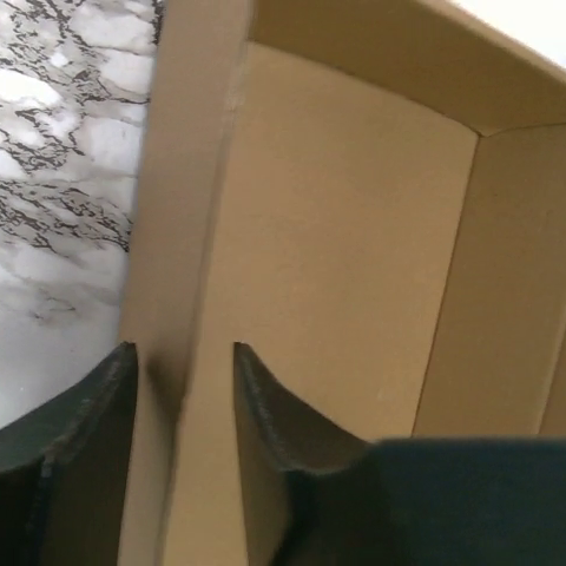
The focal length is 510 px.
- Could you estimate how far the box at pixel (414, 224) is from the camera? No need to be exact.
- The box sits about 10 in away.
- am i left of the box
- Yes
